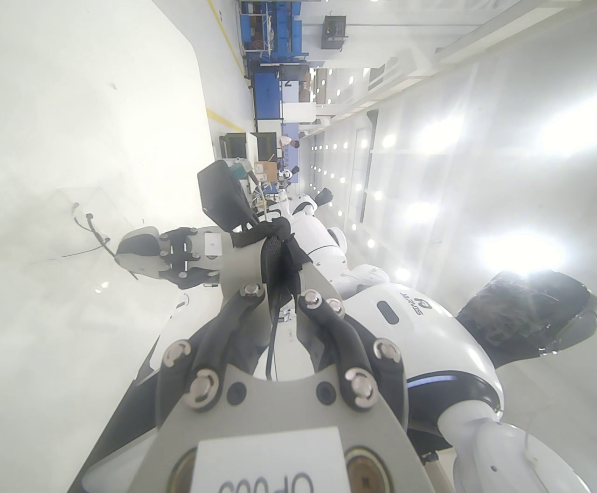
the plate at (61,219) z-depth: 0.23 meters
depth to the surface at (455,221): 3.93 meters
the plate at (61,219) to the surface at (324,15) straight line: 5.76 meters
